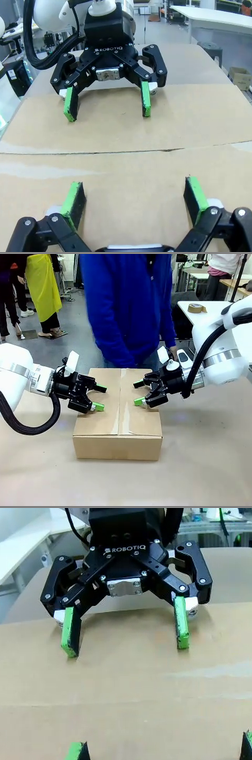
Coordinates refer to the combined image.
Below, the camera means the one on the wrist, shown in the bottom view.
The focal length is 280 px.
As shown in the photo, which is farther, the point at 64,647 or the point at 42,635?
the point at 42,635

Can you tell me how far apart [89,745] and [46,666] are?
9.8 centimetres

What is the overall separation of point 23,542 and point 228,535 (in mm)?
1088

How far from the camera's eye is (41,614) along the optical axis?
52.4 centimetres

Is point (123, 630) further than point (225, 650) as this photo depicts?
Yes

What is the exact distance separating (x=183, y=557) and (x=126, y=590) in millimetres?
63

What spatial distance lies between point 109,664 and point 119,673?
15 millimetres

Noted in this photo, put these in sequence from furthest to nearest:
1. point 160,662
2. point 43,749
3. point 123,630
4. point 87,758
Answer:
point 123,630, point 160,662, point 43,749, point 87,758

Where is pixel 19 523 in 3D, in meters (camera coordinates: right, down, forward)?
(-0.968, -1.020, 2.296)

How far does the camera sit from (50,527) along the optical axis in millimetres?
1648

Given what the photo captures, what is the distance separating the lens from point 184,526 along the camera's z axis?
4.864ft

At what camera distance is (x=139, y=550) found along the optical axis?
0.862 feet

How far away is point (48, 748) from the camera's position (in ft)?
0.514

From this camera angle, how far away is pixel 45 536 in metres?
1.095

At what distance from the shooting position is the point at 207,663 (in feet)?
0.673

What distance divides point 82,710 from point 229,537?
1558mm

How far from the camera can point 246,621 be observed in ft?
0.780

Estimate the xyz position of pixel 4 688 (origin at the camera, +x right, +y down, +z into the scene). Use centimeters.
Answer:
(-10.0, 4.3, 21.3)

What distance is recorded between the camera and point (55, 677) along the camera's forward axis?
0.713 feet

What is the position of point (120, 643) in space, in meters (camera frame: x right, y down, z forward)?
(-0.005, 0.008, 0.240)

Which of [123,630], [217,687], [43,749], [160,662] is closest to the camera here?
[43,749]

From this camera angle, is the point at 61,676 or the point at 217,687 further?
the point at 61,676

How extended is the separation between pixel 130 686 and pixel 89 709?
0.034 meters
